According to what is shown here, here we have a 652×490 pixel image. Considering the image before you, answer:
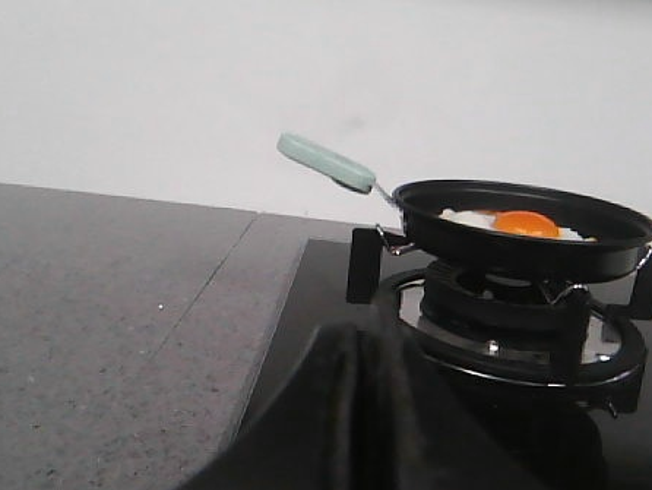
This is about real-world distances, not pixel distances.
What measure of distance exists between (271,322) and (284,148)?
4.45 inches

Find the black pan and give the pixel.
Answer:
(528, 228)

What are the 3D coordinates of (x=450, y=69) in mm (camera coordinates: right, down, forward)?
(124, -174, 700)

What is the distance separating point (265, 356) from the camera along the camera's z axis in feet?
1.342

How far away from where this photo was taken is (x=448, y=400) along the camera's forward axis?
9.0 centimetres

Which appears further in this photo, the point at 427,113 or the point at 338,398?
the point at 427,113

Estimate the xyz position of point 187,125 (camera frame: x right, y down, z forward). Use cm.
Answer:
(-14.0, -12.2, 73.4)

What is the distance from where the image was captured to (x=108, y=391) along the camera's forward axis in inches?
14.31

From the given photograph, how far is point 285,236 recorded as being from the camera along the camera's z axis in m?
0.672

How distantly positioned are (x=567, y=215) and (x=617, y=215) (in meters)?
0.039

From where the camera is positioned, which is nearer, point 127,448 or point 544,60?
point 127,448

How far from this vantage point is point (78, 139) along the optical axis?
0.745 m

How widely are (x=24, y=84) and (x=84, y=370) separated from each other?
0.452 meters

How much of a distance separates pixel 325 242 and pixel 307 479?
58.7cm

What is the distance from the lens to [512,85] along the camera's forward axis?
699 millimetres

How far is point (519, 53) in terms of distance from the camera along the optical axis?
689 millimetres

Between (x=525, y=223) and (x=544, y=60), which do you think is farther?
(x=544, y=60)

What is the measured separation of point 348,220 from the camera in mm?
753
